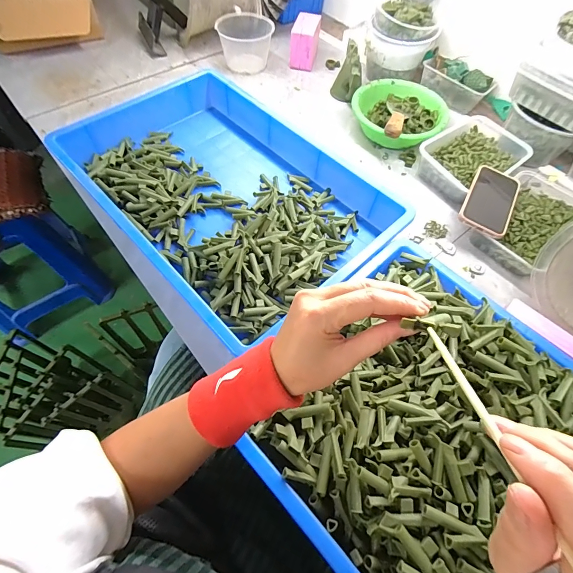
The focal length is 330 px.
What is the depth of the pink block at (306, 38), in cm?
86.5
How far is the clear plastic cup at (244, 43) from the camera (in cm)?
86.9
